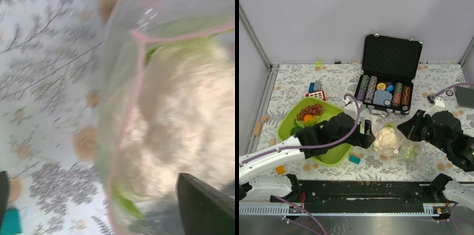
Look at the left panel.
From the lens, the point at (143, 173) is about one hundred sixty-nine millimetres away.
The straight-line distance between the point at (15, 8) and the white cauliflower located at (191, 118) is two hundred seventy-three millimetres.
The depth of the white cauliflower located at (191, 118) is one hundred sixty-two millimetres.
When the point at (122, 148) and the point at (67, 175) are compared by distance to the camera, the closer is the point at (122, 148).
